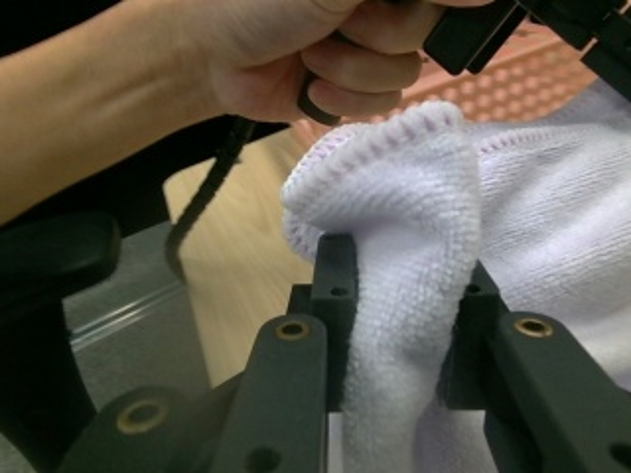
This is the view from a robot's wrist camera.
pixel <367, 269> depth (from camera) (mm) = 88
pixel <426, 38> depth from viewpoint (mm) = 151
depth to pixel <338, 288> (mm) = 81
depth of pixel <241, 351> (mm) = 263
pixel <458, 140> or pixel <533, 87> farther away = pixel <533, 87>
